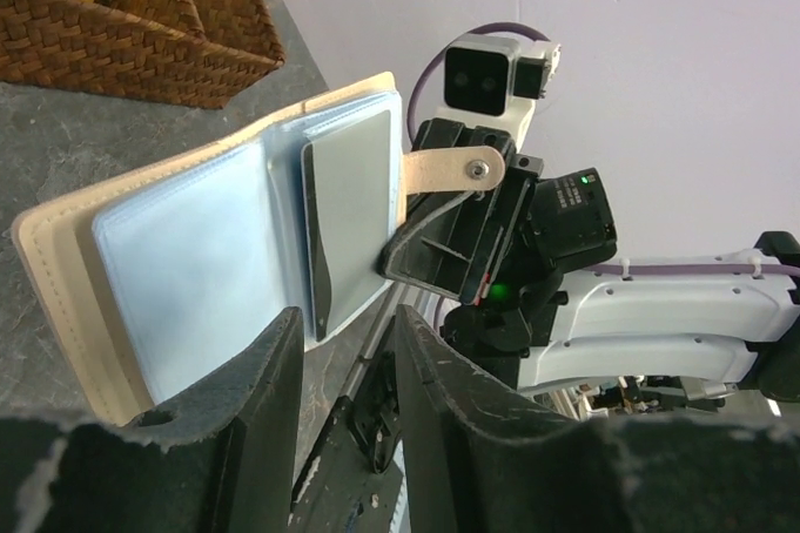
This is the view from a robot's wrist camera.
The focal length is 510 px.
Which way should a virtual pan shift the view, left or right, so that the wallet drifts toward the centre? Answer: left
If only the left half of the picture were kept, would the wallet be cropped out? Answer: no
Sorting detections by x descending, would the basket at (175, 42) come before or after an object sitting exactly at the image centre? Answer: after
